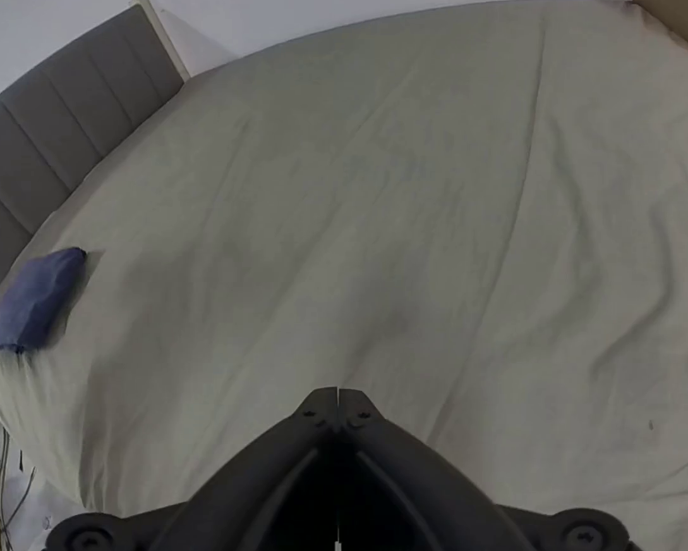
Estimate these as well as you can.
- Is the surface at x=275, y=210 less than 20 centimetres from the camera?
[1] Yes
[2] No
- 2
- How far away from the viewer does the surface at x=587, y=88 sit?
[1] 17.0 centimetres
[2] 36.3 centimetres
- 2
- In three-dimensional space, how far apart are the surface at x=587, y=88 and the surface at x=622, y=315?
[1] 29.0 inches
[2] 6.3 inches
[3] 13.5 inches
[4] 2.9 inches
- 3
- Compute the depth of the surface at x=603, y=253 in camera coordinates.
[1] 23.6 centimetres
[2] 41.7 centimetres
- 1
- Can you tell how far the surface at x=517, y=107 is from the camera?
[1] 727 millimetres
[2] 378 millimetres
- 2
